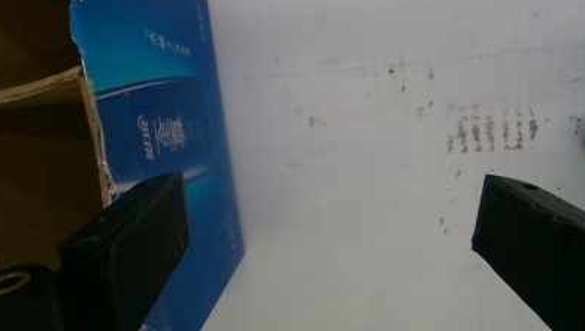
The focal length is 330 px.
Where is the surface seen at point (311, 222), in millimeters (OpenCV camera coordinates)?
(17, 52, 296)

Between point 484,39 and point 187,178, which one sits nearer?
point 187,178

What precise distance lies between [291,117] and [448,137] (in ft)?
0.435

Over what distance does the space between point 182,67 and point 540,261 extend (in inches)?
7.87

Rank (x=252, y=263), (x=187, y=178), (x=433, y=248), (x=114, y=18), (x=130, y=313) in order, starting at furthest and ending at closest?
1. (x=252, y=263)
2. (x=433, y=248)
3. (x=187, y=178)
4. (x=114, y=18)
5. (x=130, y=313)

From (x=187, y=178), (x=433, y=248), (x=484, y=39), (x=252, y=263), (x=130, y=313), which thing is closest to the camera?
(x=130, y=313)

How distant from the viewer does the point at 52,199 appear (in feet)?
0.689

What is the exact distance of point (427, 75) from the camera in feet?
0.852

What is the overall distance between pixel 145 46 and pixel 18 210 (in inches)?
4.85

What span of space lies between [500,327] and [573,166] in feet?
0.527

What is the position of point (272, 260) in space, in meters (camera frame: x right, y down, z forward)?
(-0.019, 0.090, 0.307)

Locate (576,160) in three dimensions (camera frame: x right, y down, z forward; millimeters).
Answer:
(235, -4, 262)

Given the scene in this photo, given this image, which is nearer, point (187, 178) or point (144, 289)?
point (144, 289)

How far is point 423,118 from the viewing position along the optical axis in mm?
267

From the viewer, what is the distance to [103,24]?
5.19 inches

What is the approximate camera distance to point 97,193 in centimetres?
24.7

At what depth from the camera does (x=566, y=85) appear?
0.823ft

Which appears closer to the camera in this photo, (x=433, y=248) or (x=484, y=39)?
(x=484, y=39)

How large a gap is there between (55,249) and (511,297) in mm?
369

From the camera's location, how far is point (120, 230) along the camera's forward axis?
0.066m

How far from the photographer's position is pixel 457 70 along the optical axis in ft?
0.842

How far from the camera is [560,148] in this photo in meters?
0.261

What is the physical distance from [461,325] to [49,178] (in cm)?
36.1
